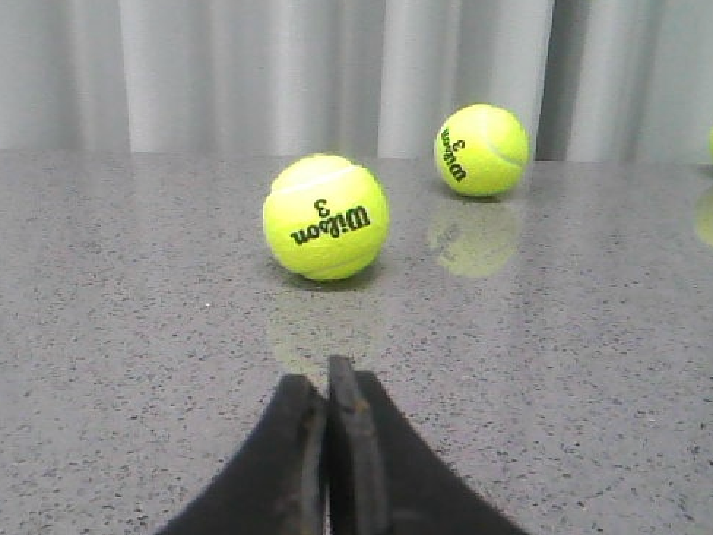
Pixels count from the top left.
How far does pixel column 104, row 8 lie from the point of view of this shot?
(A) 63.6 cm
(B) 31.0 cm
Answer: (A)
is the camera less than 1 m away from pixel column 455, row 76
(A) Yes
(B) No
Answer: (A)
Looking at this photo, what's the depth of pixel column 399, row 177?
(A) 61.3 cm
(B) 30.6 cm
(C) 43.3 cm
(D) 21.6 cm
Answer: (A)
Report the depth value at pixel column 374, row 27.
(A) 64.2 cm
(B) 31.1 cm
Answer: (A)
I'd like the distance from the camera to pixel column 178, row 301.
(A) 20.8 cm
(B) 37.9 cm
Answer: (B)
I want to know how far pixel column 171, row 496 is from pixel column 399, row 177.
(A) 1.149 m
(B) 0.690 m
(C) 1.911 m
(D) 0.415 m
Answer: (D)
